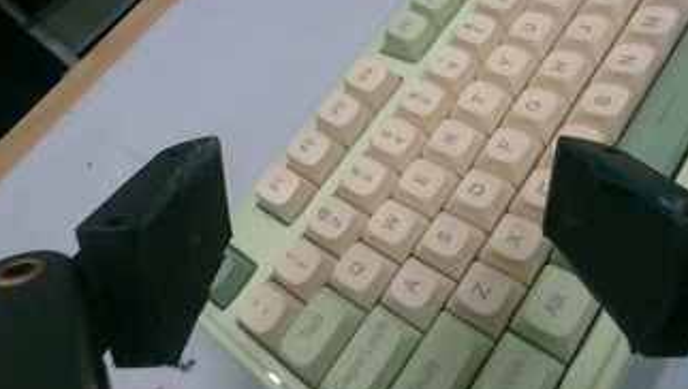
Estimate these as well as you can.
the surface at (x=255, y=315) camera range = 0.15 metres.
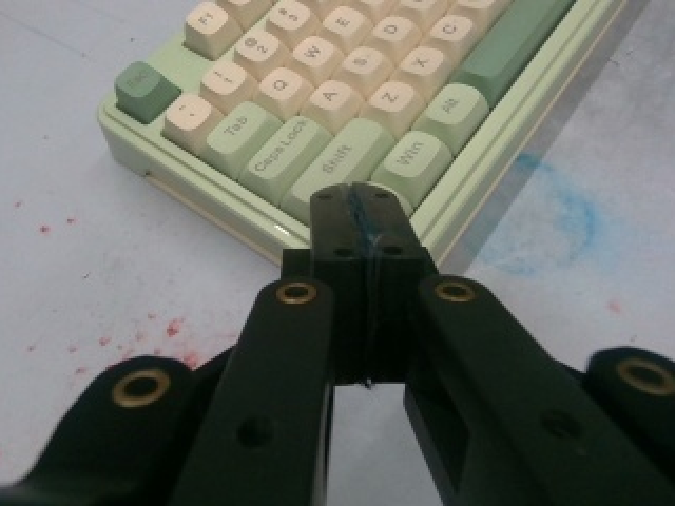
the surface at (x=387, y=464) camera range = 0.13 metres.
